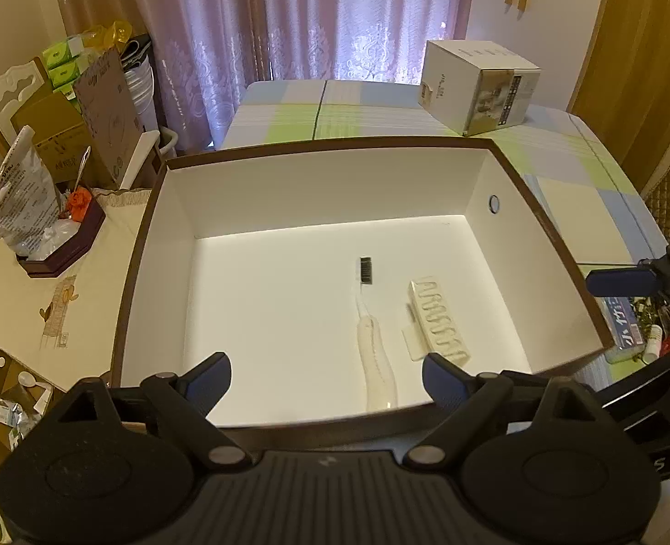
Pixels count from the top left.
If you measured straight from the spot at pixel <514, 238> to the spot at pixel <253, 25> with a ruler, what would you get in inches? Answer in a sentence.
Taking depth into account, the spot at pixel <514, 238> and the spot at pixel <253, 25> are 54.5 in apart.
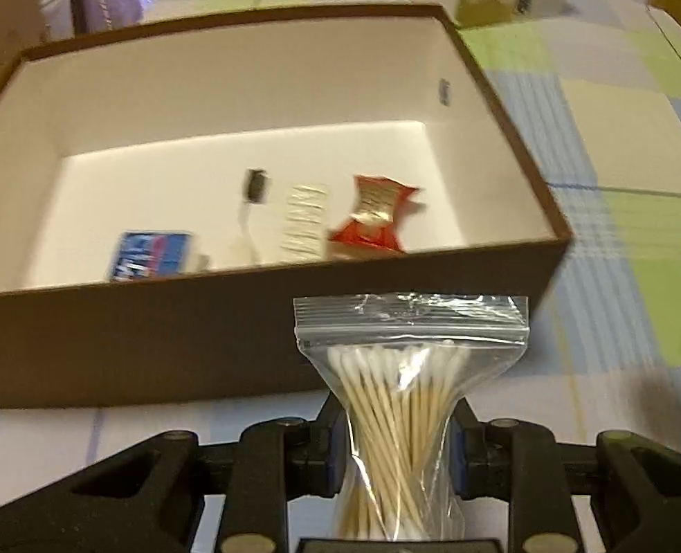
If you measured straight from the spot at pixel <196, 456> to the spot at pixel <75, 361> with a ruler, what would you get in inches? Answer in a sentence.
Taking depth into account, the spot at pixel <196, 456> and the spot at pixel <75, 361> are 7.4 in apart.
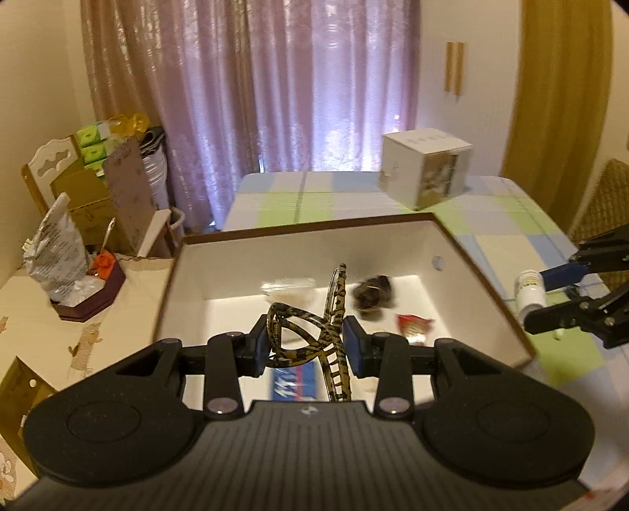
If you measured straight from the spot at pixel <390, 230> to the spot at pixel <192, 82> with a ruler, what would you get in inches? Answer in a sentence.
Taking depth into account, the spot at pixel <390, 230> and the spot at pixel <192, 82> are 55.7 in apart.
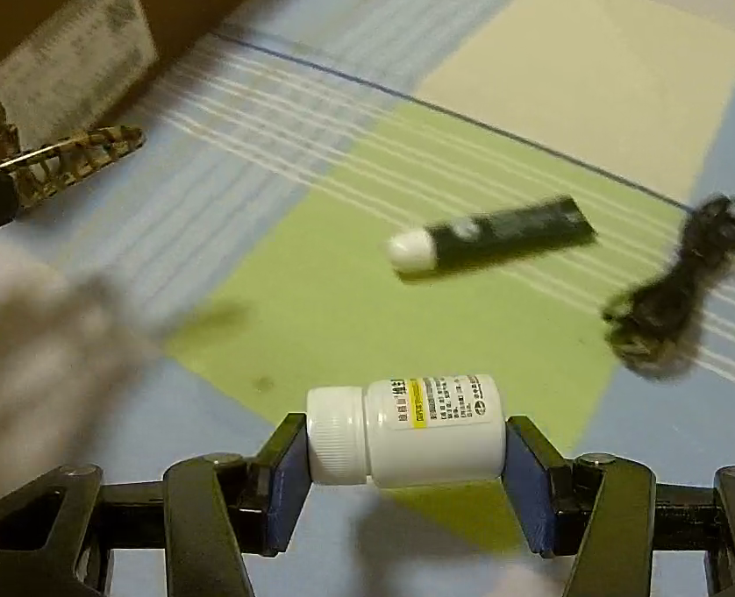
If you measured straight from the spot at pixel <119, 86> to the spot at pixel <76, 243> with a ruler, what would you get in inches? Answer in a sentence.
Taking depth into account, the spot at pixel <119, 86> and the spot at pixel <76, 243> are 3.8 in apart.
